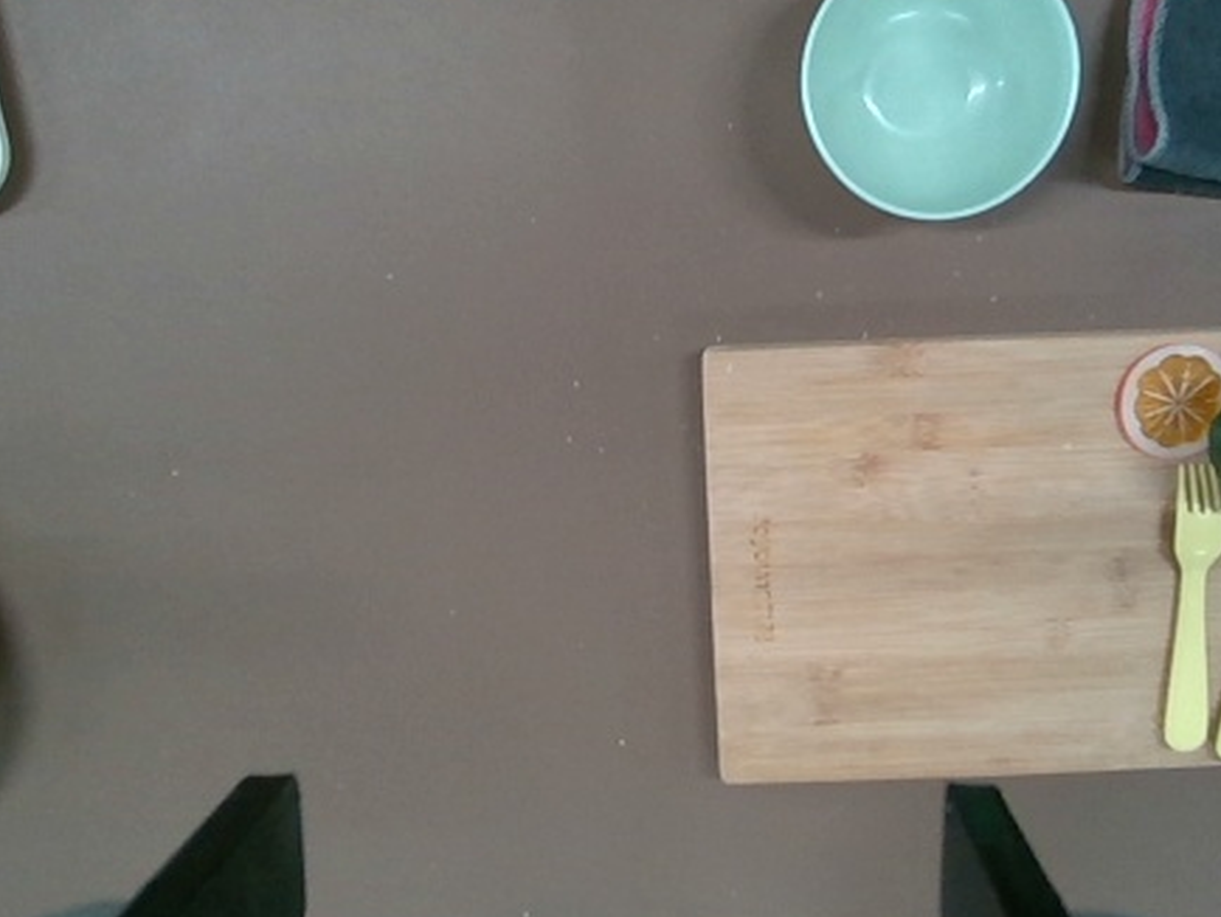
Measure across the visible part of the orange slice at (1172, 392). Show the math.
Actual size ≈ 5.6 cm
Edge pixels: (1145, 452), (1194, 348)
Size in the image = √((1194 − 1145)² + (452 − 348)²) = 115 px
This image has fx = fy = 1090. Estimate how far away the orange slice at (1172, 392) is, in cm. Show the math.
Distance = focal length × actual size / size in the image = 1090 × 5.6 / 115 = 53.1 cm
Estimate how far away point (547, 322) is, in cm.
54.8
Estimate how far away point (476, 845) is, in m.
0.616
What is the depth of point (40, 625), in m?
0.589
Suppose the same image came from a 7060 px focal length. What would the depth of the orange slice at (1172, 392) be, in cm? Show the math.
Distance = focal length × actual size / size in the image = 7060 × 5.6 / 115 = 343.8 cm
